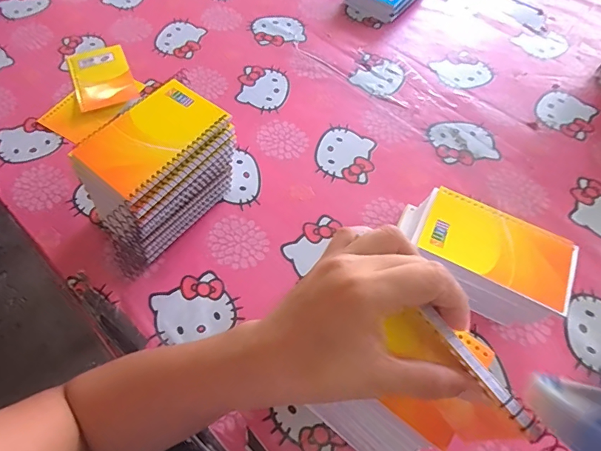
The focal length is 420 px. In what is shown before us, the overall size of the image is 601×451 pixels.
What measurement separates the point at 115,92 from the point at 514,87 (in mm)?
559

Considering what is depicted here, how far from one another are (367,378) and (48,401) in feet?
0.75

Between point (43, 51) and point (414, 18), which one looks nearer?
point (43, 51)

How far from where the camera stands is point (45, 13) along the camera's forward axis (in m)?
0.62

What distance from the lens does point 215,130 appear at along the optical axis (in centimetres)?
39.3

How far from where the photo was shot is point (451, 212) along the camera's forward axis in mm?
439

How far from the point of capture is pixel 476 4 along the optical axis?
726mm

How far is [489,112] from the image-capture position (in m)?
0.60

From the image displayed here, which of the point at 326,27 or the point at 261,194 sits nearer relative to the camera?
the point at 261,194

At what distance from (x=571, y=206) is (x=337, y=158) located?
10.76 inches

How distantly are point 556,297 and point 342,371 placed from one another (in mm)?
280

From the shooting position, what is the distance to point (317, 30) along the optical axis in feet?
2.16

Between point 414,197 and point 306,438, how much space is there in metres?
0.29

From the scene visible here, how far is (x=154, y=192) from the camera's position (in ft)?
1.18

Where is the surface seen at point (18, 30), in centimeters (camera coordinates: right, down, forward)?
(-44.7, -30.9, 60.3)

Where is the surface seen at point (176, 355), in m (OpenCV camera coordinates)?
(-0.085, 0.088, 0.281)

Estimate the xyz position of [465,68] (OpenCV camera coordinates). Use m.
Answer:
(0.235, -0.230, 0.645)

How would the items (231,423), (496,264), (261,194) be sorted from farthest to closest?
(261,194), (496,264), (231,423)

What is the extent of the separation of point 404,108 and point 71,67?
1.558 feet

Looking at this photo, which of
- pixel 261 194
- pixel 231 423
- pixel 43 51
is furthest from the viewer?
pixel 43 51

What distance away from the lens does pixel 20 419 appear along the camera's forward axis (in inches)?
10.24

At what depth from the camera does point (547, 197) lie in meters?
0.54

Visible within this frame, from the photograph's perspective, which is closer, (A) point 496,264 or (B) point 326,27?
(A) point 496,264
